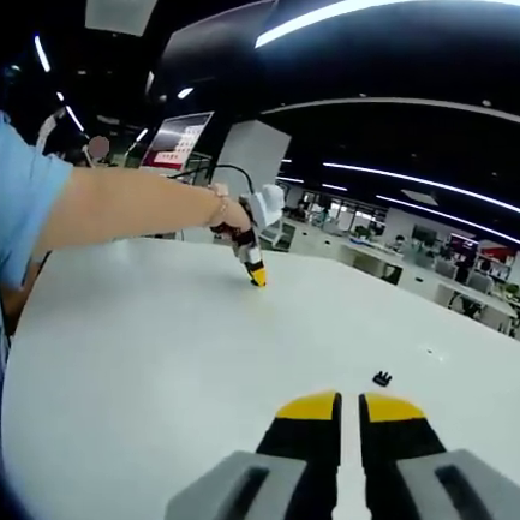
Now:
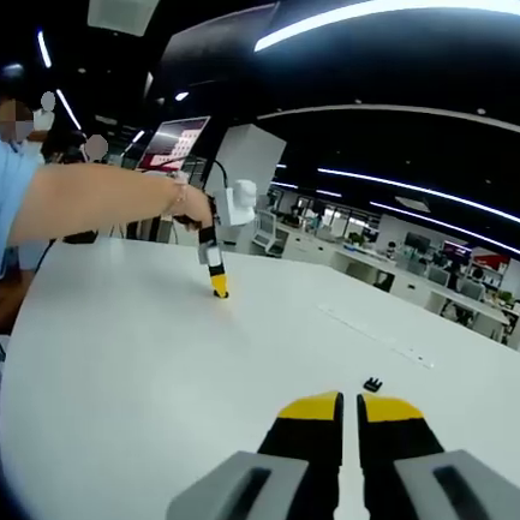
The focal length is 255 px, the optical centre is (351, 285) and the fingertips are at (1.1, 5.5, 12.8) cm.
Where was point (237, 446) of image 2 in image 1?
[238, 445]
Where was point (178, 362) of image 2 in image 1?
[188, 361]
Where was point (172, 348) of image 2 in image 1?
[182, 348]
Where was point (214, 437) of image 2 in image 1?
[218, 438]
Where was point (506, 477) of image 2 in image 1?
[508, 477]
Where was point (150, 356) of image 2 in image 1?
[160, 356]
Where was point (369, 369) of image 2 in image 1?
[377, 363]
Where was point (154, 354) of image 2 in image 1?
[164, 354]
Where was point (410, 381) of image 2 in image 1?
[419, 375]
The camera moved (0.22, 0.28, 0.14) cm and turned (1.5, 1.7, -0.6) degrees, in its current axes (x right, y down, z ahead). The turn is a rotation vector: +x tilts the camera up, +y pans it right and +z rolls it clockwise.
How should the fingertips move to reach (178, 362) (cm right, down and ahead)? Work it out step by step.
In image 1: (188, 361)
Lens distortion: too large to triangulate
Depth: about 20.9 cm
Right of the camera: about -17.9 cm
Down from the camera: about 7.9 cm
Offset = (right, down, depth) - fingertips = (-17.9, 7.9, 20.9) - (1.1, 5.5, 12.8) = (-19.0, 2.4, 8.1) cm
Between the fingers? no
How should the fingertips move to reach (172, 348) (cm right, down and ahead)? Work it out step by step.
In image 1: (182, 348)
Lens distortion: too large to triangulate
Depth: about 22.2 cm
Right of the camera: about -19.7 cm
Down from the camera: about 6.9 cm
Offset = (right, down, depth) - fingertips = (-19.7, 6.9, 22.2) - (1.1, 5.5, 12.8) = (-20.8, 1.4, 9.4) cm
Between the fingers? no
